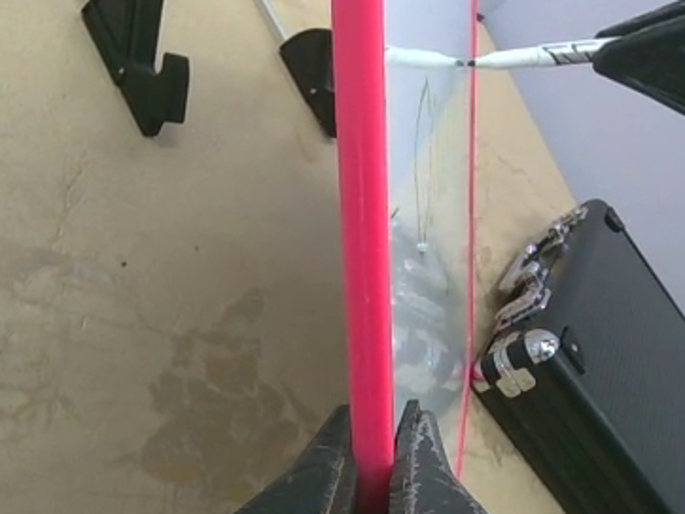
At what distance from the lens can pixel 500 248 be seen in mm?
590

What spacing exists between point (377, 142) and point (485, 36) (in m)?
0.857

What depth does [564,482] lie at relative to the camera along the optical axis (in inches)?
17.62

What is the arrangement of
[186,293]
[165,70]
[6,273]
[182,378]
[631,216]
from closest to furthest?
[6,273] < [182,378] < [186,293] < [165,70] < [631,216]

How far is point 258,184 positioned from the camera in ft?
1.338

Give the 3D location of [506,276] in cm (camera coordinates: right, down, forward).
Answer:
(12.5, 1.5, 55.4)

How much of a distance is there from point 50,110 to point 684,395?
479 millimetres

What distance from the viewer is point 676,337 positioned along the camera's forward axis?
1.995 feet

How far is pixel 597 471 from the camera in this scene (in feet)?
1.425

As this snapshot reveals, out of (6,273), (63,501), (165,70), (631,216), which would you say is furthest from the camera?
(631,216)

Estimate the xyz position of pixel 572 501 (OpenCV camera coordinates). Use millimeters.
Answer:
(147, 157, 450)

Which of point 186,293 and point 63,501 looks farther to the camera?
point 186,293

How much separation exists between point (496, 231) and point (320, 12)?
0.717 feet

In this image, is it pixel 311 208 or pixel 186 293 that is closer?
pixel 186 293

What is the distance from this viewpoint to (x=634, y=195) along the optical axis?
31.85 inches

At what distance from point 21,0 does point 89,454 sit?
0.214 metres

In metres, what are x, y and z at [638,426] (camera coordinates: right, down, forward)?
(0.191, 0.109, 0.453)

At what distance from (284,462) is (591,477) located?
221 mm

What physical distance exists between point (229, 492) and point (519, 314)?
24.5cm

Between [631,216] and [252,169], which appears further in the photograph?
[631,216]

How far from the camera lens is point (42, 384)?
0.261 metres

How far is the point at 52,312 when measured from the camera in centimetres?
27.8

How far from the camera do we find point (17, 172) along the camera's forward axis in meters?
0.301
